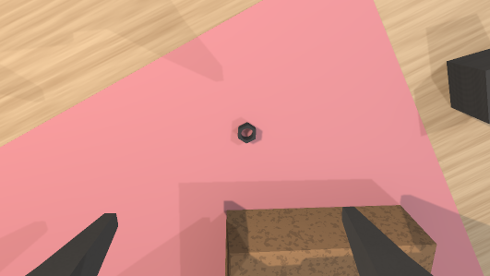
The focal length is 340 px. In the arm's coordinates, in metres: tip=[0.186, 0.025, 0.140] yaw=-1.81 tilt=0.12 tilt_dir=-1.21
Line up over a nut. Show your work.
Nut: at (248, 138)
Going straight down, the gripper lands at: (224, 148)
Offset right in the picture ≈ 0.015 m
Offset up in the picture ≈ 0.008 m
Picture right, in the arm's axes = (cos(yaw), sin(yaw)) = (cos(-1.81), sin(-1.81)) = (-0.237, -0.972)
Picture up, in the arm's axes = (-sin(yaw), cos(yaw)) = (0.972, -0.237)
Move = offset right * picture right + offset up * picture up = 0.015 * (-0.237, -0.972) + 0.008 * (0.972, -0.237) = (0.004, -0.016) m
New position = tip + move = (0.186, 0.025) + (0.004, -0.016) = (0.190, 0.009) m
Length of the move = sqrt(0.004^2 + (-0.016)^2) = 0.016 m
Lined up already (within 0.02 m)? 0.016 < 0.02, so yes
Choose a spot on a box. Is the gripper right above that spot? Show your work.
Box: at (305, 275)
Going straight down, the gripper lands at: (224, 148)
Offset right in the picture ≈ 0.038 m
Offset up in the picture ≈ -0.056 m
Picture right, in the arm's axes = (cos(yaw), sin(yaw)) = (cos(-1.81), sin(-1.81)) = (-0.237, -0.972)
Picture up, in the arm's axes = (-sin(yaw), cos(yaw)) = (0.972, -0.237)
Move = offset right * picture right + offset up * picture up = 0.038 * (-0.237, -0.972) + (-0.056) * (0.972, -0.237) = (-0.063, -0.024) m
New position = tip + move = (0.186, 0.025) + (-0.063, -0.024) = (0.123, 0.001) m
Length of the move = sqrt((-0.063)^2 + (-0.024)^2) = 0.067 m
Lined up (within 0.02 m)? 0.067 >= 0.02, so no
